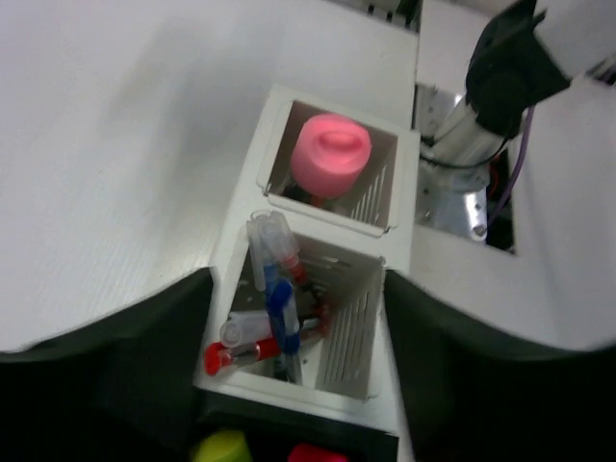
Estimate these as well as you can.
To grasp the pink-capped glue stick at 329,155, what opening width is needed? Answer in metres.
0.039 m.
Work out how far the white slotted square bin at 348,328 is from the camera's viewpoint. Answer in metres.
0.236 m.
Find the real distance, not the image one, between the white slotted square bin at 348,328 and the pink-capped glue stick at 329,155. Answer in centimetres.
10.7 cm.
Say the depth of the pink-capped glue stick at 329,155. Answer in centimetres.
20.9 cm.
